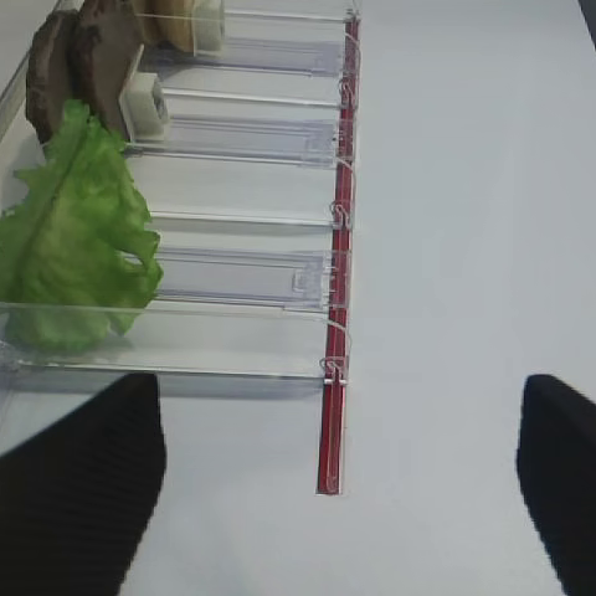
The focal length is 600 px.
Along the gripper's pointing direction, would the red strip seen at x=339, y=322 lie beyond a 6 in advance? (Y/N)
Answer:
Y
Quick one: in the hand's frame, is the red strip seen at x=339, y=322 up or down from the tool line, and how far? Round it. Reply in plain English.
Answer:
Shift 3 in down.
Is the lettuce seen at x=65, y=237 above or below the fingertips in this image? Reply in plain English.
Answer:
The lettuce seen at x=65, y=237 appears above the fingertips in the image.
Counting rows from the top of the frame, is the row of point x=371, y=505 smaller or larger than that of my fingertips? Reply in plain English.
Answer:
The row number is larger for point x=371, y=505.
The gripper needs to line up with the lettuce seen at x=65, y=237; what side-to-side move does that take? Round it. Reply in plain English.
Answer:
Probably 5 in to the left.
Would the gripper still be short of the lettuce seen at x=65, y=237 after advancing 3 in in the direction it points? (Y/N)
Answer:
Y
